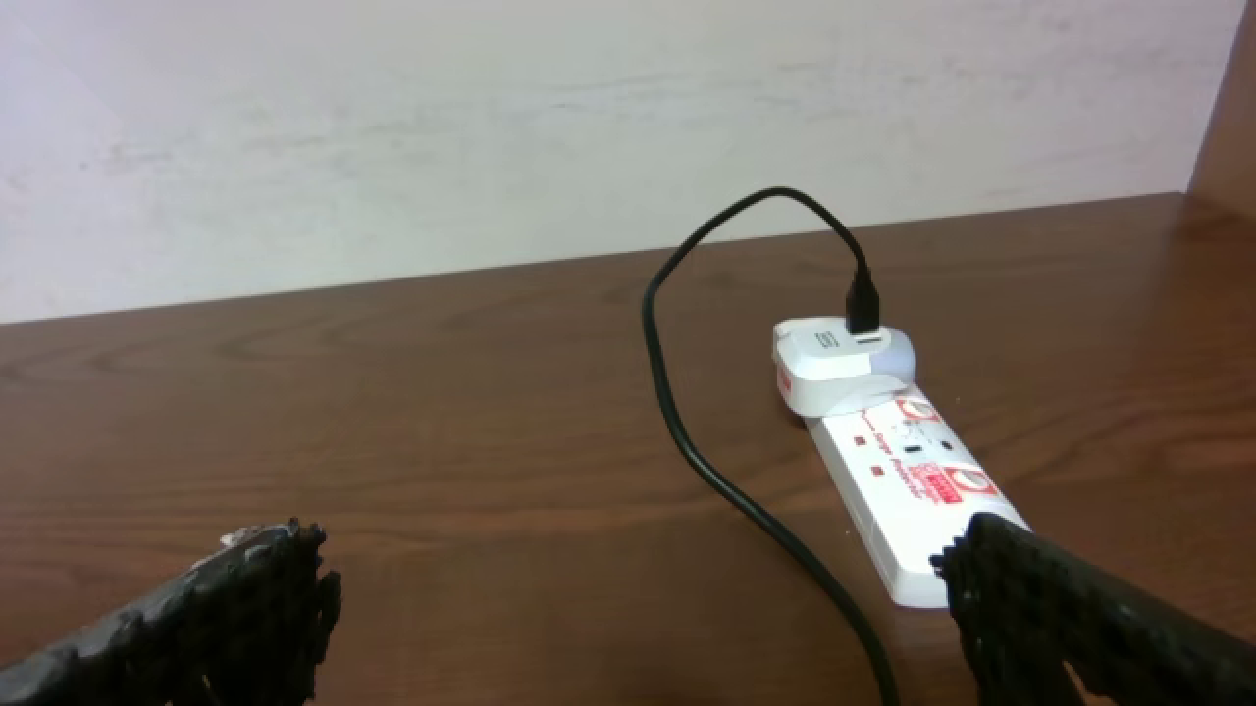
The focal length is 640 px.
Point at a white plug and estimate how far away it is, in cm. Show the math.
Location: (844, 371)
Opposite edges: (778, 367), (913, 367)
Span in the image = 913 - 778 = 135 px
Actual span ≈ 7.0 cm
Depth = focal length · actual span / span in the image = 640 · 7.0 / 135 = 33.2 cm
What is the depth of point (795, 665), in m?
0.249
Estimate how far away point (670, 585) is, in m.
0.289
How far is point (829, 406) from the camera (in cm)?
34.0
